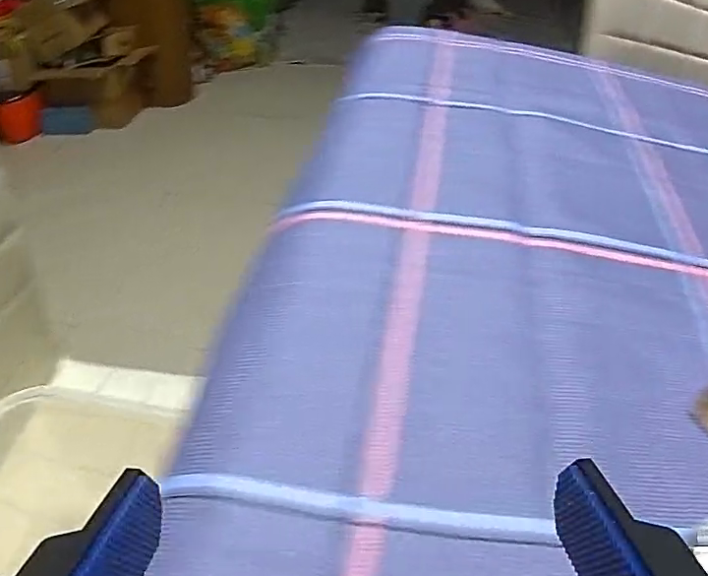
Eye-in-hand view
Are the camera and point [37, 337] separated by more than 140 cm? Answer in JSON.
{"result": false}
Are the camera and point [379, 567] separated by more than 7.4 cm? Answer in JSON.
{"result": true}
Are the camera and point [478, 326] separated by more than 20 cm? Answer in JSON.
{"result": true}
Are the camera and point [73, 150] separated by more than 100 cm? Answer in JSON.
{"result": true}
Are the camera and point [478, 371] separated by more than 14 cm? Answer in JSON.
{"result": true}
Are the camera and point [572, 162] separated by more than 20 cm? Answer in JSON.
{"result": true}
